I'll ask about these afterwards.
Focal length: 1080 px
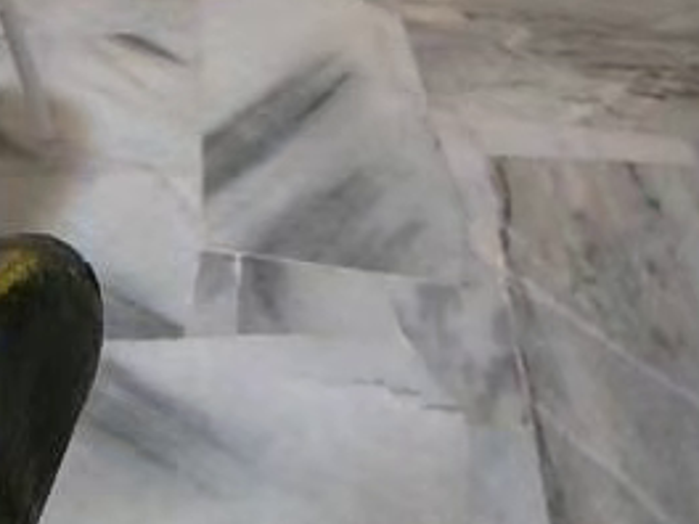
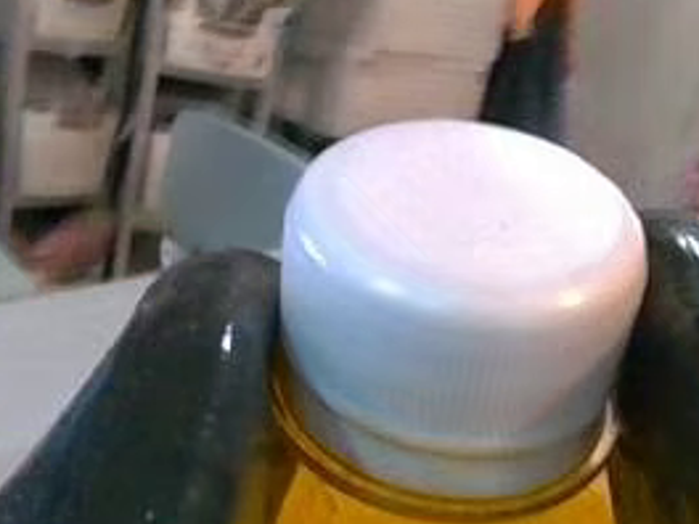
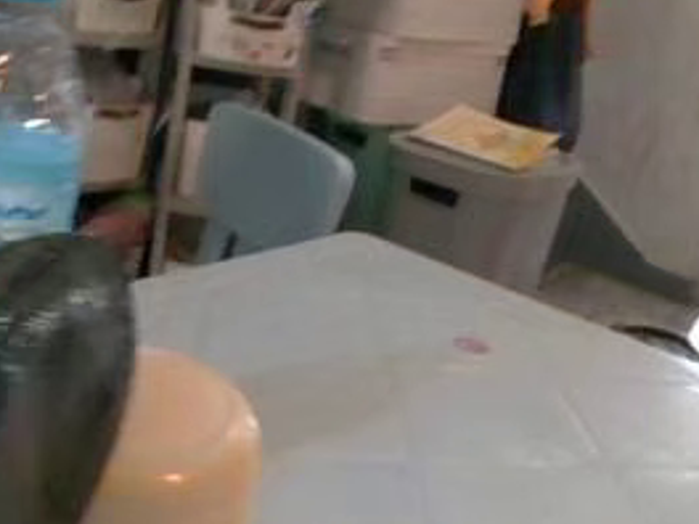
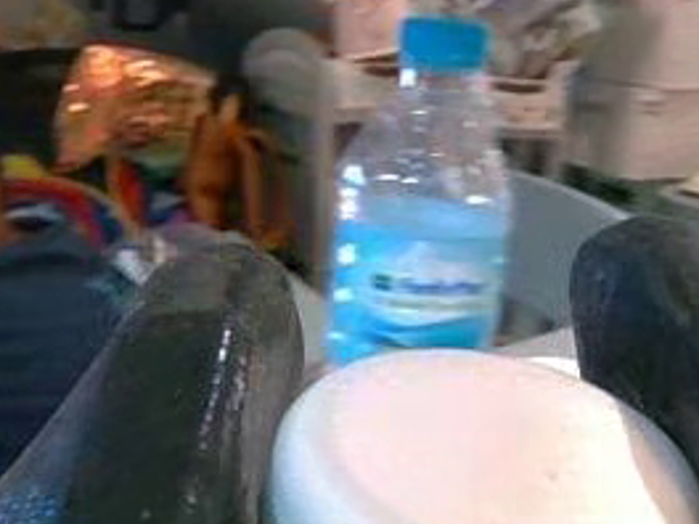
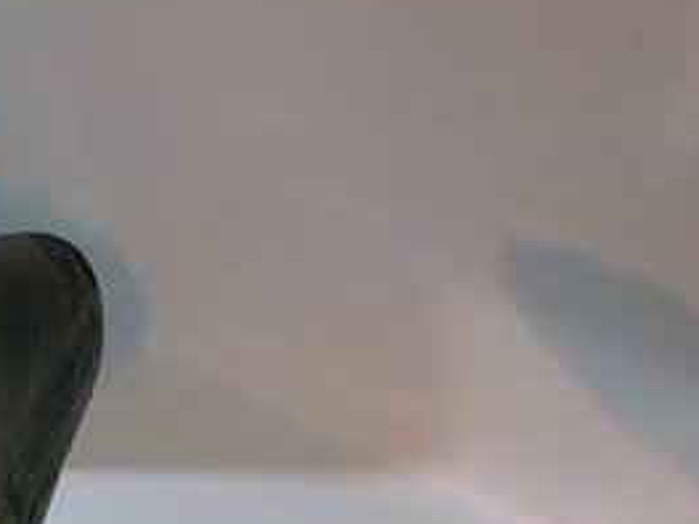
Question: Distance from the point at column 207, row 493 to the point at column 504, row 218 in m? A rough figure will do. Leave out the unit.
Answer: 0.1

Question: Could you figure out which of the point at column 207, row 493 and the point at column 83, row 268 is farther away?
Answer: point at column 207, row 493

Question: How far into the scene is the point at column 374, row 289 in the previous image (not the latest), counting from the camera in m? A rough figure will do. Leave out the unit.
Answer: 0.4

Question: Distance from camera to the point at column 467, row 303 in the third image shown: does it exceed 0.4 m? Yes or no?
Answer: yes

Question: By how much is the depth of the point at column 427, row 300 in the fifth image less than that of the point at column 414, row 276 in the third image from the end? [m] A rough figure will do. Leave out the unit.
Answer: 0.6

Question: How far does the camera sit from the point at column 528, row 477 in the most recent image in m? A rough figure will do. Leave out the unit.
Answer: 0.2

